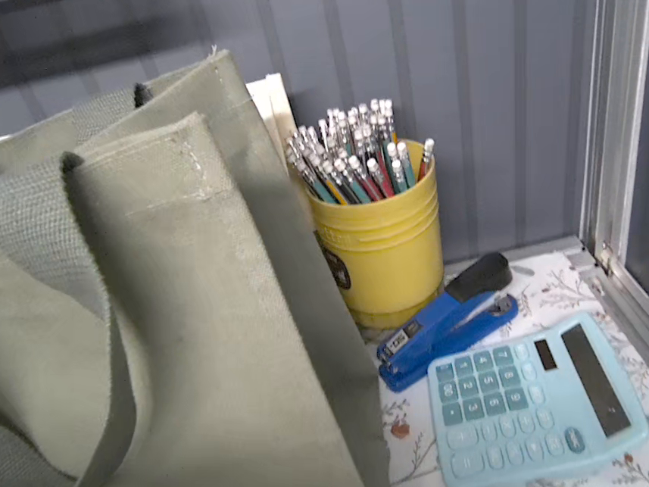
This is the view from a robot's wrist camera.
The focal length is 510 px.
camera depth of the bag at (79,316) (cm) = 22.2
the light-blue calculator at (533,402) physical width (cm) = 15.0
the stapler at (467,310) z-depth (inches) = 18.4
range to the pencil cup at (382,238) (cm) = 42.1
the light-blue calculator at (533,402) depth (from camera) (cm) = 39.9
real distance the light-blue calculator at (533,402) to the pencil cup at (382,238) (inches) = 6.7
